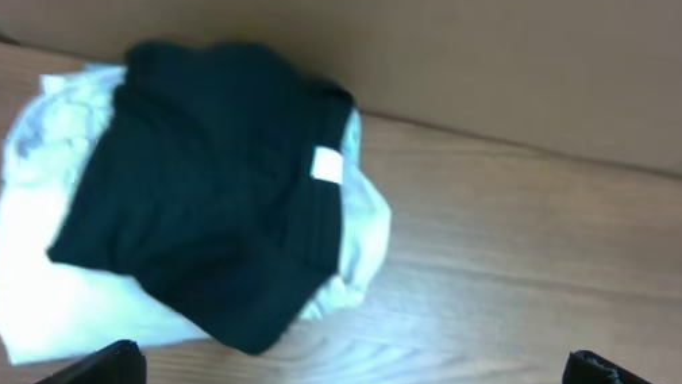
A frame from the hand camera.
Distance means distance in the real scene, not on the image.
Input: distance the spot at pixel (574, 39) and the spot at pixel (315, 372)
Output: Just about 36.8 cm.
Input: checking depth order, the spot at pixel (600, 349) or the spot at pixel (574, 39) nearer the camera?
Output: I'd say the spot at pixel (574, 39).
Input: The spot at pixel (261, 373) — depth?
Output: 41.1 cm from the camera.
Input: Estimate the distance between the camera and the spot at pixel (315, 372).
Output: Approximately 41.8 cm.
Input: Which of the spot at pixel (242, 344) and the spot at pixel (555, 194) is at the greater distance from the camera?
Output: Farther: the spot at pixel (555, 194)
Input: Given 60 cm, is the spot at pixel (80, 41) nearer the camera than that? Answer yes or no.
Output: yes
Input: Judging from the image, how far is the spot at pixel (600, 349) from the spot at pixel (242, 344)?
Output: That's roughly 39.2 cm.
